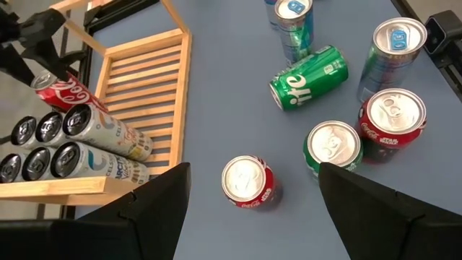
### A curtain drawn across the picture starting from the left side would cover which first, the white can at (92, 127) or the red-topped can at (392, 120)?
The white can.

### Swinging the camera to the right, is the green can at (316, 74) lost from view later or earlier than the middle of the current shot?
Later.

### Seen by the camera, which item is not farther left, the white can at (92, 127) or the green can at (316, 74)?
The green can.

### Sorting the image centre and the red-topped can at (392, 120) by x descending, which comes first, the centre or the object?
The object.

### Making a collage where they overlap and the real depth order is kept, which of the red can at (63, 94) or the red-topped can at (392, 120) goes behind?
The red can.

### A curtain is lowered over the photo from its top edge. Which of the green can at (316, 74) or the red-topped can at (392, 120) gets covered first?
The green can.

